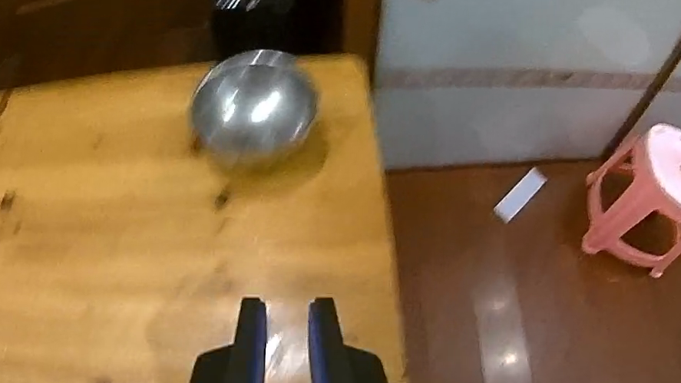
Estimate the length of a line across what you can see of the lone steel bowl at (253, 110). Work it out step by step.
Real size ≈ 11.2 cm
Edges: (191, 128), (313, 86)
Apparent size = sqrt((313 - 191)^2 + (128 - 86)^2) = 129 px
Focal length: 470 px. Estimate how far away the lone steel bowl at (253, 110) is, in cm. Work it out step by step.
Depth = focal length * real size / apparent size = 470 * 11.2 / 129 = 40.8 cm
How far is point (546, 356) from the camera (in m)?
0.929
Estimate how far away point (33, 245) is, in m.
0.405
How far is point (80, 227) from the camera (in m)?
0.412
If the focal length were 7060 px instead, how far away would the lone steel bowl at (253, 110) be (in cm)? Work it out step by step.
Depth = focal length * real size / apparent size = 7060 * 11.2 / 129 = 613.0 cm
